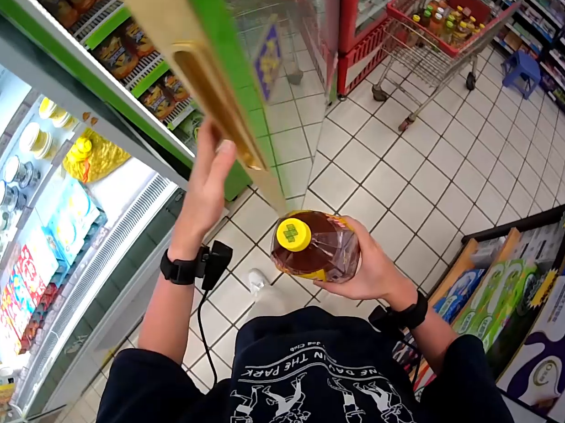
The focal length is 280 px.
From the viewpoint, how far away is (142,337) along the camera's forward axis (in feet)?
1.108

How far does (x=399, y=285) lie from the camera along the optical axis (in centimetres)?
37.5

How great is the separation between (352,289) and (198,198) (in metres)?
0.238

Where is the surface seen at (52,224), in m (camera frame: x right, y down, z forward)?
(-0.918, 0.047, 0.854)

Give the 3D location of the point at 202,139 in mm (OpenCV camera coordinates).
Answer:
(-98, -90, 334)

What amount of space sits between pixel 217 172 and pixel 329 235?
138mm

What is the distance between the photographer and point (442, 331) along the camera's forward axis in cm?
36.0

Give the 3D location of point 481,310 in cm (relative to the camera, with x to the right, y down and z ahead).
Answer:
(69.2, 33.7, 75.5)

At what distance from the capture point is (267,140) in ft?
5.041

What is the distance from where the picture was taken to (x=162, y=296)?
1.078 ft

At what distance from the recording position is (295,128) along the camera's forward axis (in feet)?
5.238

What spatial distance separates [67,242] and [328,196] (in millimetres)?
1277

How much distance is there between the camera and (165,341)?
1.090ft

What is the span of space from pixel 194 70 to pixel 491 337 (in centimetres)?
99.4

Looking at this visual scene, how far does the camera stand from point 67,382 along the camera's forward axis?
3.136 ft

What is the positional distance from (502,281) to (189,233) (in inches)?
39.57

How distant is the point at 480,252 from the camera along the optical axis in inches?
45.49
